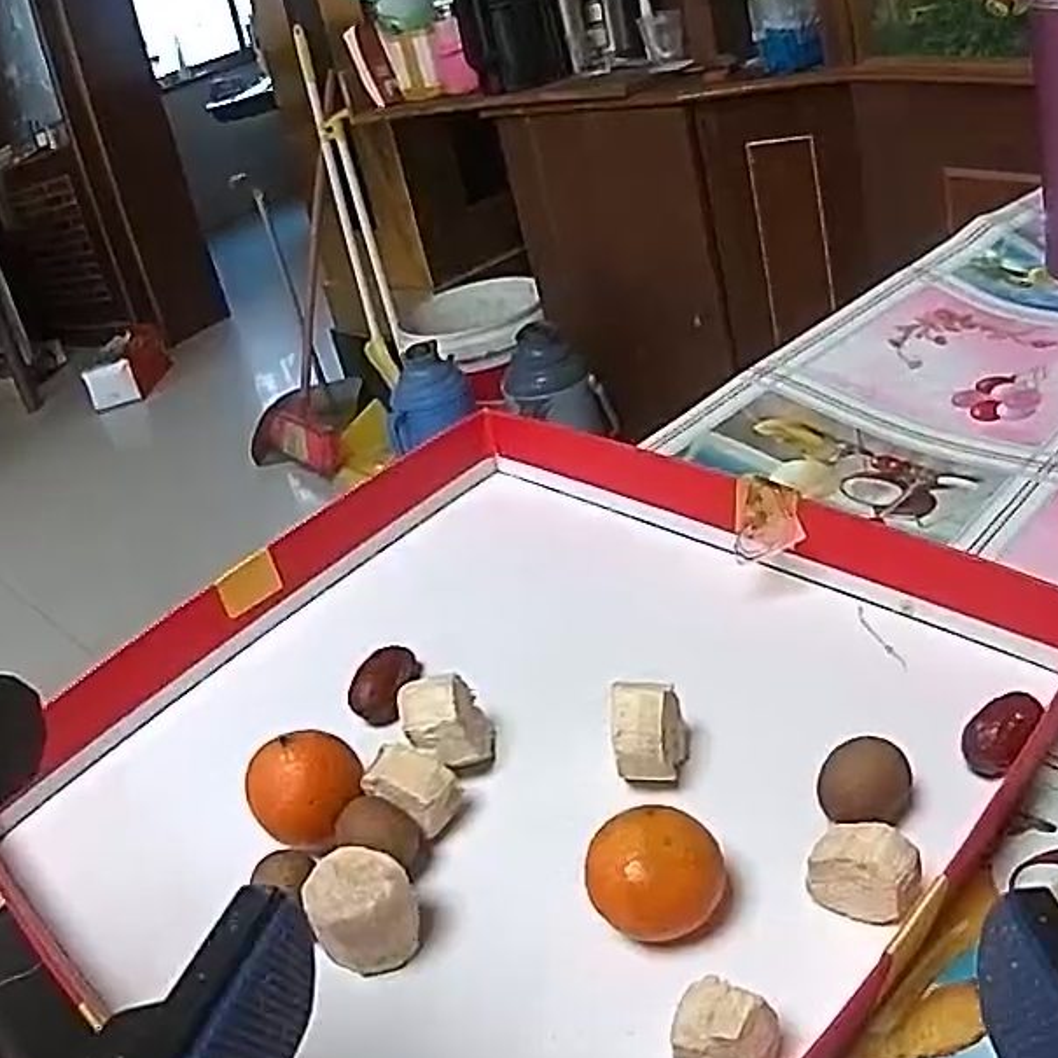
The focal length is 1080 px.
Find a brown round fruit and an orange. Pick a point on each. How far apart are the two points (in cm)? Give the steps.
Brown round fruit: pixel (866, 775), depth ≈ 26.3 cm
Orange: pixel (653, 870), depth ≈ 23.9 cm
Offset in the image plane ≈ 5.6 cm
Depth offset = 26.3 - 23.9 = 2.4 cm
Total distance = sqrt(offset in the image plane^2 + depth offset^2) = sqrt(5.6^2 + 2.4^2) = 6.1 cm
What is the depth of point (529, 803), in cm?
29.4
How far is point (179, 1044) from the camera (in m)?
0.083
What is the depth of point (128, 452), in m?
2.636
